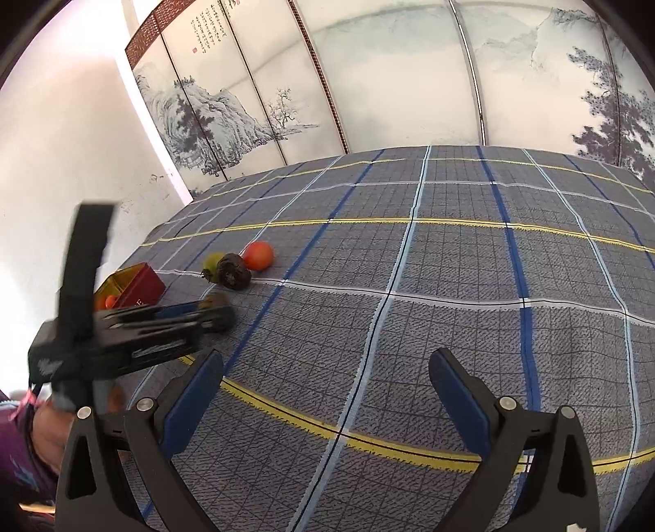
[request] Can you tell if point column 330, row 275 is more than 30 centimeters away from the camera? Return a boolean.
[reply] false
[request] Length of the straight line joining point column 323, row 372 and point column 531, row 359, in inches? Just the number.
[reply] 5.4
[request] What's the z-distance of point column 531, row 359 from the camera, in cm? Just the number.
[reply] 11.0
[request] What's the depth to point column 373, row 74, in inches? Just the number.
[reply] 23.5
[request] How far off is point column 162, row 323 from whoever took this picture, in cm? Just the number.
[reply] 14.1
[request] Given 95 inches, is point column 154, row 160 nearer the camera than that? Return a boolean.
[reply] true
